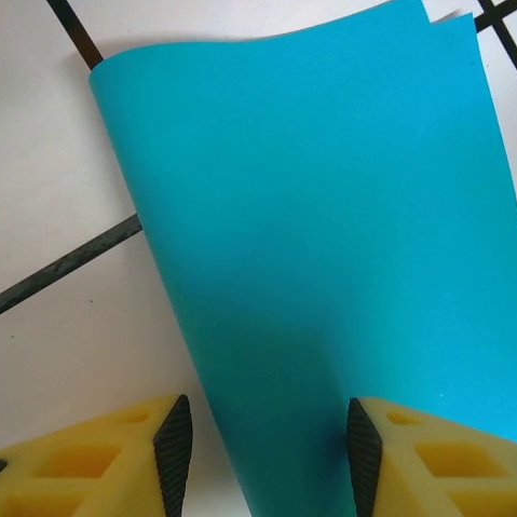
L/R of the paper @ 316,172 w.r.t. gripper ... right
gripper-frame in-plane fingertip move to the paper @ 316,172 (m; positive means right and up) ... [0.011, 0.046]
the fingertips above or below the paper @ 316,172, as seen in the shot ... below
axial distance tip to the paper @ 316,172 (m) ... 0.032
